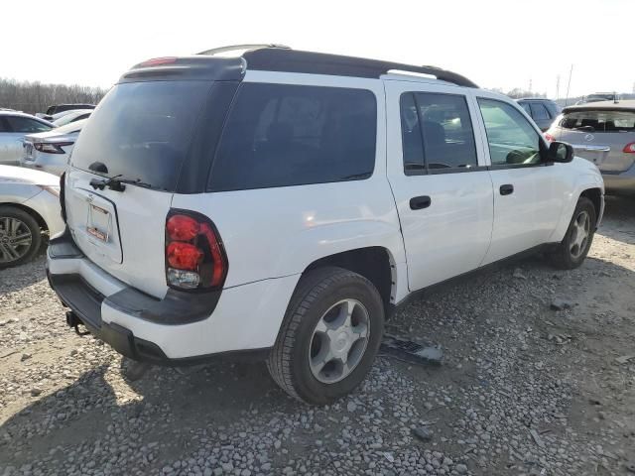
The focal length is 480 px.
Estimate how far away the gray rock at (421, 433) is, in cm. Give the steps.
Endpoints: (412, 428), (431, 439)
Physical size ~ 12.1 cm
Apparent size = sqrt((431 - 412)**2 + (439 - 428)**2) = 22 px
Distance from the camera = focal length * physical size / apparent size = 480 * 12.1 / 22 = 264.0 cm
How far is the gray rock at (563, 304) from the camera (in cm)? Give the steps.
Endpoints: (549, 304), (574, 304)
Physical size ~ 21.9 cm
Apparent size = 574 - 549 = 25 px
Distance from the camera = focal length * physical size / apparent size = 480 * 21.9 / 25 = 420.5 cm
